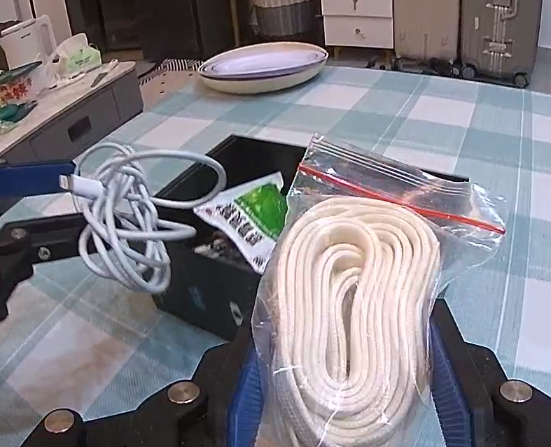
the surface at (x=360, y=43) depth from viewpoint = 187.2 centimetres
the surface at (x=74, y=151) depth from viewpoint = 103.8 centimetres
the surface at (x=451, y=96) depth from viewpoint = 51.4 centimetres
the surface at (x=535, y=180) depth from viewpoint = 34.8 centimetres
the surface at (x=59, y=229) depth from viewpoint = 16.1 centimetres
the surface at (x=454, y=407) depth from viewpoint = 7.7 centimetres
